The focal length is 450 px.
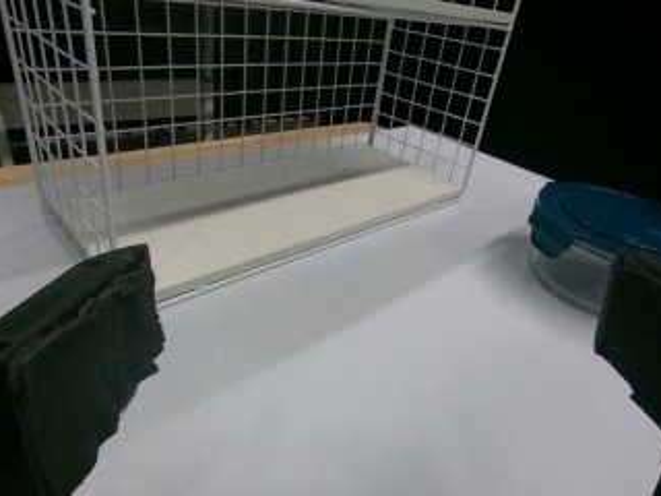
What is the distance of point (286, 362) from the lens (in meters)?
0.27

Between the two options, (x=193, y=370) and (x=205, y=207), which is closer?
(x=193, y=370)

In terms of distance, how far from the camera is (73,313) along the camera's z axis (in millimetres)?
65

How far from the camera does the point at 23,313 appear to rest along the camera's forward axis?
0.06m

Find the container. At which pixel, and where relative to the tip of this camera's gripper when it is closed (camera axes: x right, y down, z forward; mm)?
(622, 232), offset (221, -20, 238)

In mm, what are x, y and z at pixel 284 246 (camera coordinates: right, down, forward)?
(-37, -1, 361)

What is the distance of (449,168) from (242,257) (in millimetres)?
370

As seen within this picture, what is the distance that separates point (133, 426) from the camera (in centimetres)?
22.2

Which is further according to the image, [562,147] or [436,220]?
[562,147]

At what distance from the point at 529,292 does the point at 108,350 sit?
0.37 metres

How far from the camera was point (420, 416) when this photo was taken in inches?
9.87

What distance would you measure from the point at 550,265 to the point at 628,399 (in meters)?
0.12

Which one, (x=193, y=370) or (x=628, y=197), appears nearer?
(x=193, y=370)

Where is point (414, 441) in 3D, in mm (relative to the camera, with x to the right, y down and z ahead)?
(44, 102, 236)

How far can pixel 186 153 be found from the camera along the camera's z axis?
1.725 ft

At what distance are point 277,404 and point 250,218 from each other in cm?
19.1

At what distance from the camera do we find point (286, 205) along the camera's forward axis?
1.395 feet

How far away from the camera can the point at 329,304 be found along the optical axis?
328 millimetres
